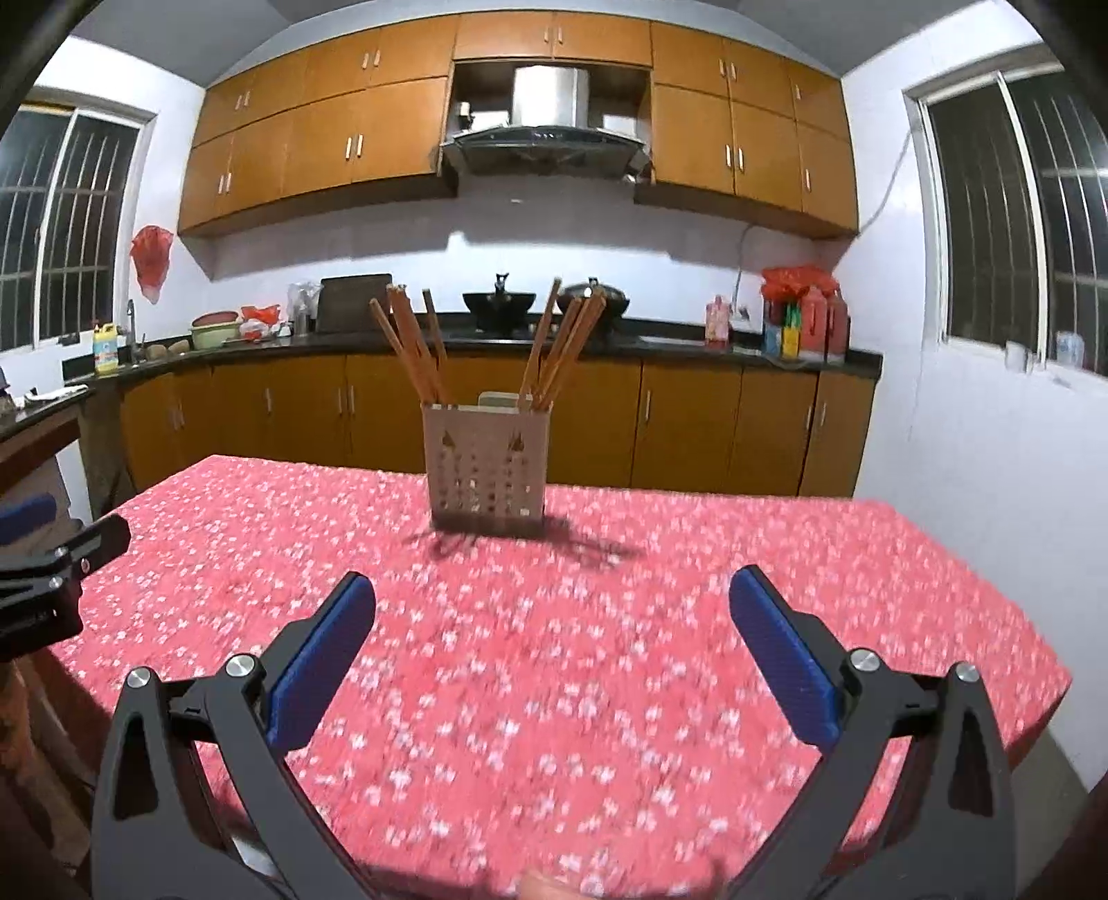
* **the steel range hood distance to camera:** 140 cm
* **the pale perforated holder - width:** 13 cm
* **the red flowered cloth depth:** 25 cm
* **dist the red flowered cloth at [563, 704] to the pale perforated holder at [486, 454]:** 26 cm
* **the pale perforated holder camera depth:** 44 cm
